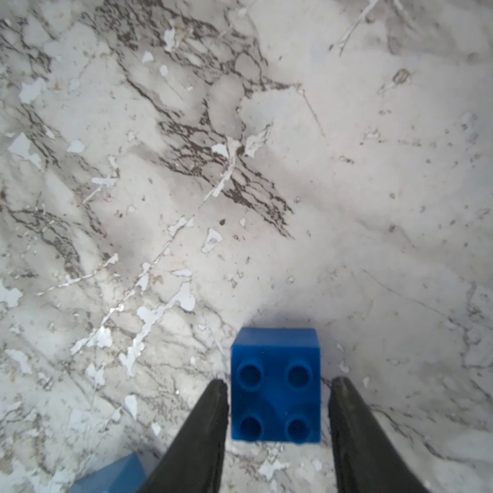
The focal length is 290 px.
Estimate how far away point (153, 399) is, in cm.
12.2
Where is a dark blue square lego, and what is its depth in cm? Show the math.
Location: (276, 356)
Edges: (232, 385), (320, 385)
Size in pixels = 320 − 232 = 88 px
Physical size ≈ 2.9 cm
Distance = focal length × physical size ÷ size in pixels = 290 × 2.9 ÷ 88 = 9.6 cm
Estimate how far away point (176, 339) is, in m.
0.121
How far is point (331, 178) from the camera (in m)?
0.118
